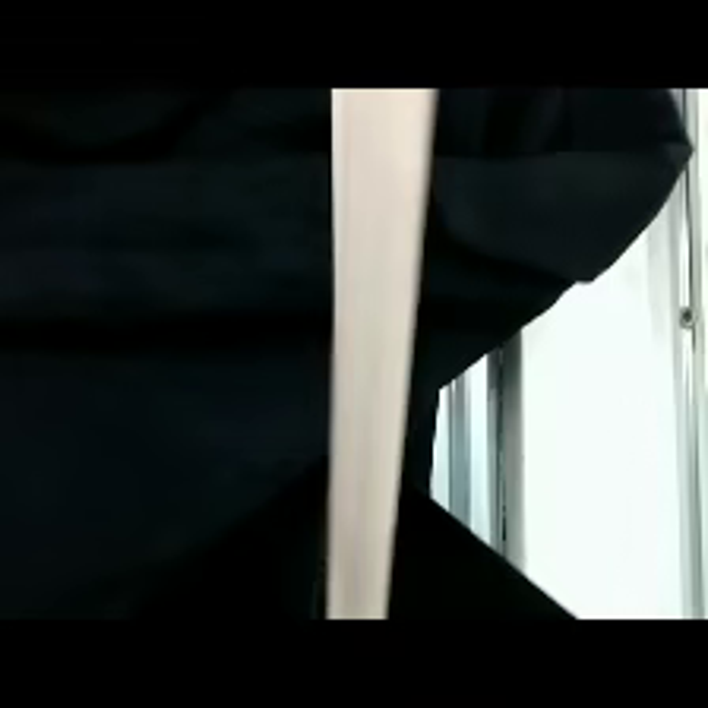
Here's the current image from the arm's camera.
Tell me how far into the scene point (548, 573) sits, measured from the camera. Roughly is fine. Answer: approximately 294 millimeters
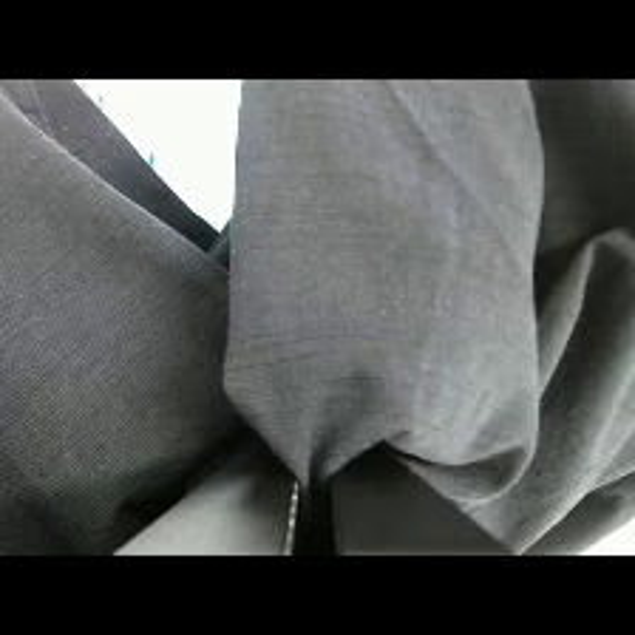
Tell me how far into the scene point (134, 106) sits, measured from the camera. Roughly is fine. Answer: approximately 225 millimeters
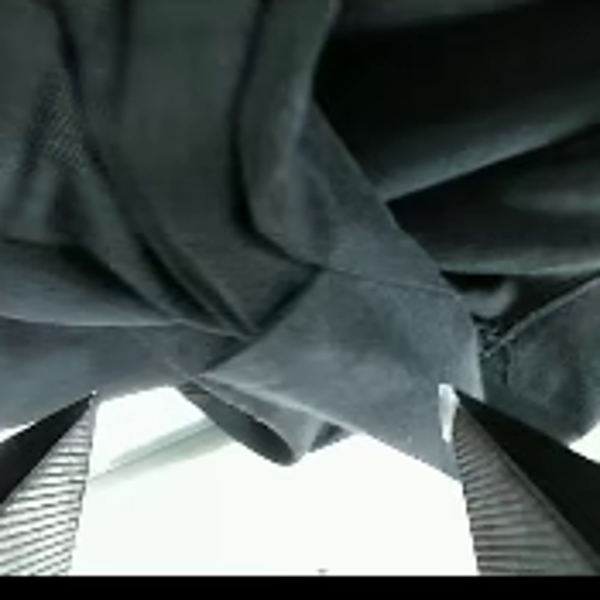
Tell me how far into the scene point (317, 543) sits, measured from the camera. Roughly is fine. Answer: approximately 327 millimeters
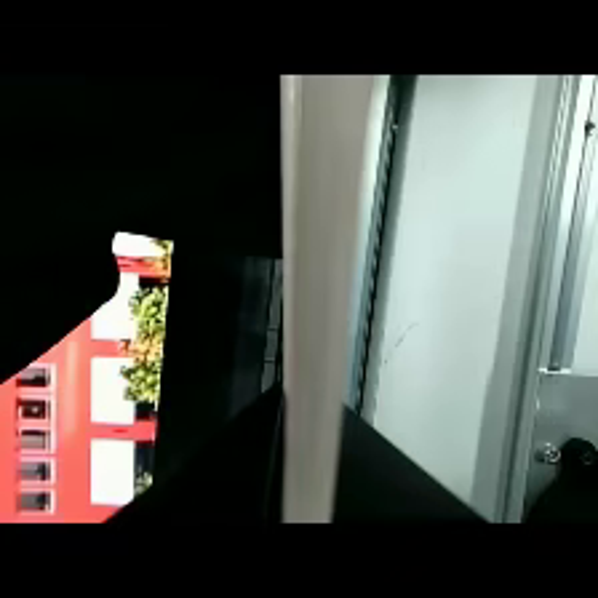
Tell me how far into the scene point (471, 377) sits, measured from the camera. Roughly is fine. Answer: approximately 324 millimeters
